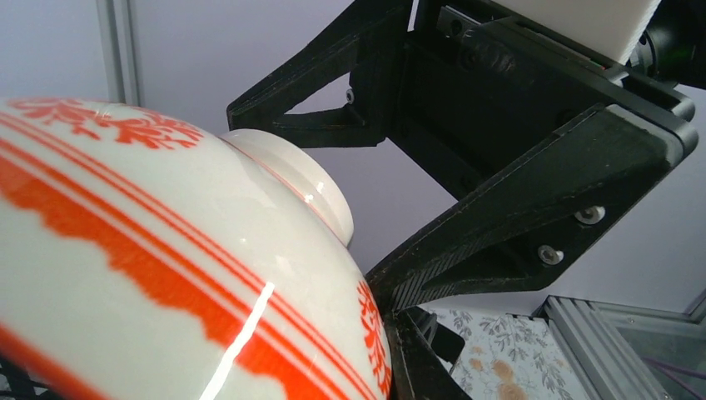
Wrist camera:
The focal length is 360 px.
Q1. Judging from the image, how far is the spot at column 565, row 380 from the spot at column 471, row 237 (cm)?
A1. 56.5

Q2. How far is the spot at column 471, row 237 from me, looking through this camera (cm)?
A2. 8.2

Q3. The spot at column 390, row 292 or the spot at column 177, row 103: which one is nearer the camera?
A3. spot at column 390, row 292

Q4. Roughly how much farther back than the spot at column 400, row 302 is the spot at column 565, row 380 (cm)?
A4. 42.0

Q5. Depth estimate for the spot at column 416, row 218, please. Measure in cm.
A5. 59.1

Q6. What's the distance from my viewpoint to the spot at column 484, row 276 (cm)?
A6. 10.6

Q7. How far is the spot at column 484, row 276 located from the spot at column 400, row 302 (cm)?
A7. 3.3

